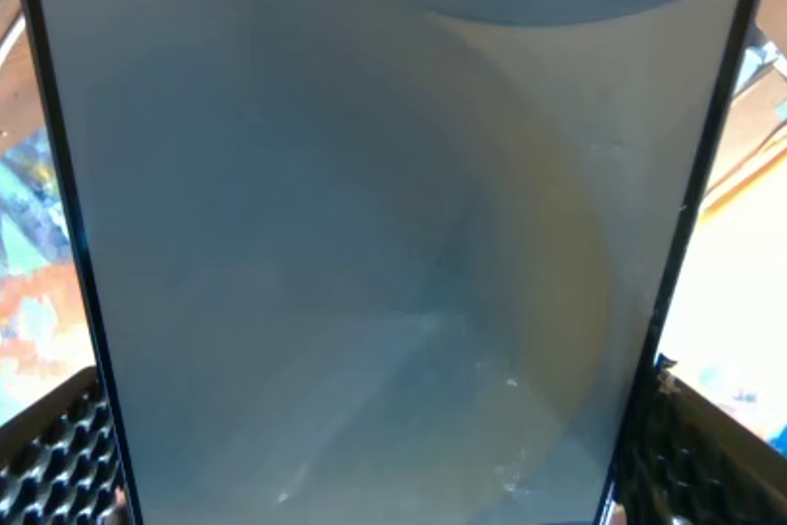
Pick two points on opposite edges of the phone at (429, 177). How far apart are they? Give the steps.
True size ≈ 7.3 cm
Edge pixels: (60, 177), (705, 177)
Size in the image = 705 − 60 = 645 px
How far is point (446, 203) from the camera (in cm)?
7.3
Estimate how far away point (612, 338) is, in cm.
8.0
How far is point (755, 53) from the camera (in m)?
0.928
